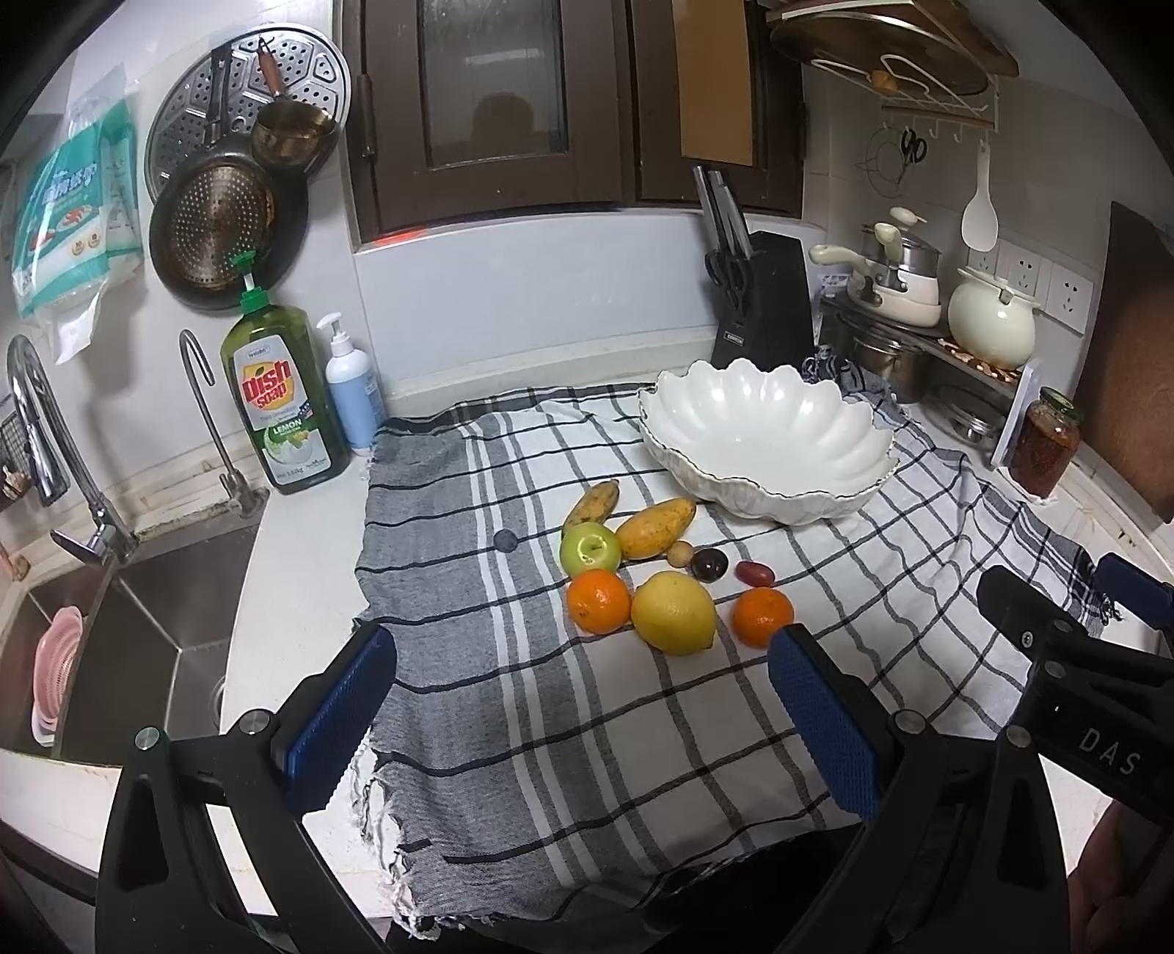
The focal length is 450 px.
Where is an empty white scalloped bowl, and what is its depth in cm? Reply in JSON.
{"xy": [771, 434], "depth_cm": 52.4}
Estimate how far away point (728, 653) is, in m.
0.306
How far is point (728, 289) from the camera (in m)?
0.577
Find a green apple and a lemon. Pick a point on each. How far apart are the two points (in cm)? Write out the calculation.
Green apple: at (589, 549), depth ≈ 34.4 cm
Lemon: at (673, 613), depth ≈ 28.5 cm
Offset across the image ≈ 6.6 cm
Depth offset = 34.4 − 28.5 = 5.9 cm
Total distance = √(offset across the image² + depth offset²) = √(6.6² + 5.9²) = 8.9 cm
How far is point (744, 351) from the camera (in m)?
0.608
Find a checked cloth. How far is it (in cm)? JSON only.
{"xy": [661, 734], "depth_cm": 26.1}
